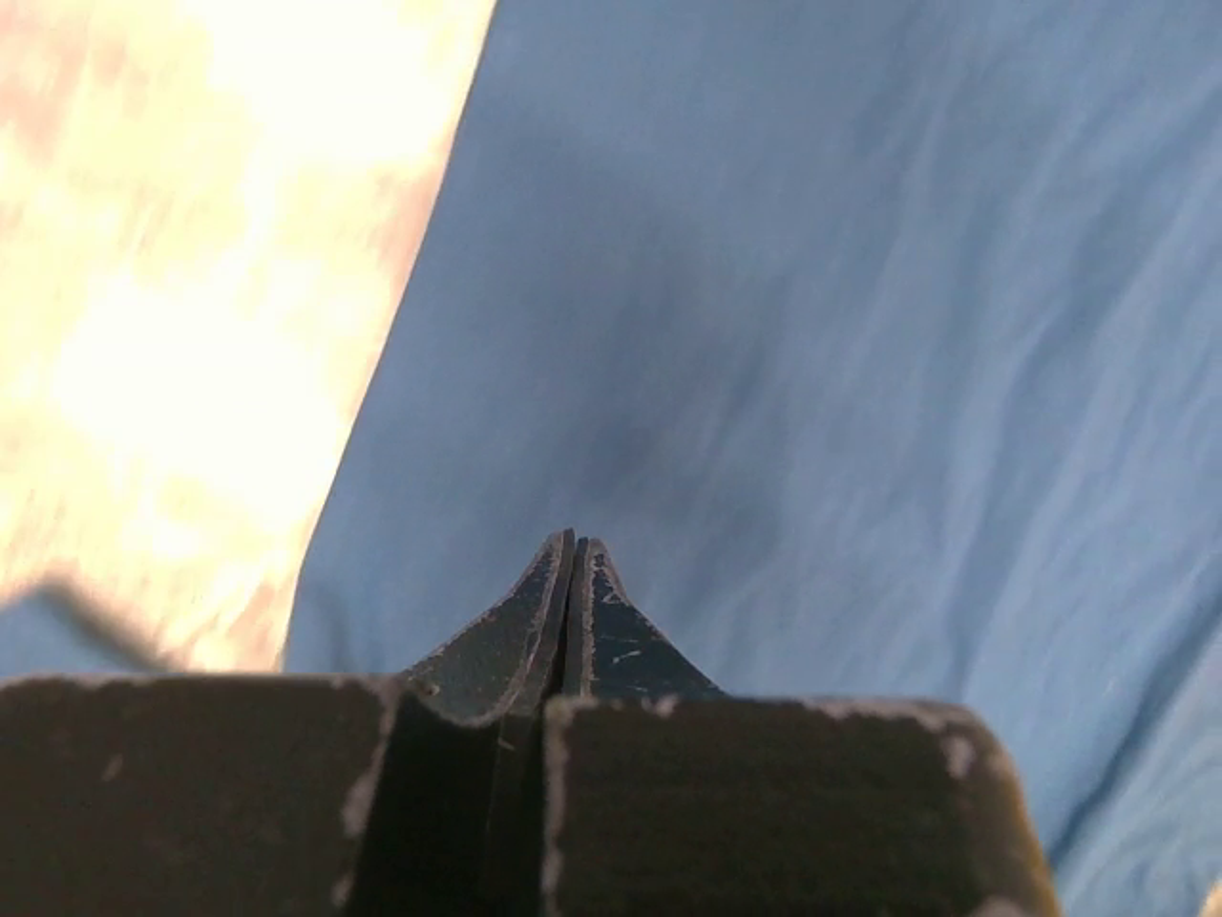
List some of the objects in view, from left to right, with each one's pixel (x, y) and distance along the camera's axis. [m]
blue cloth: [42, 631], 0.207 m
blue cloth: [875, 348], 0.228 m

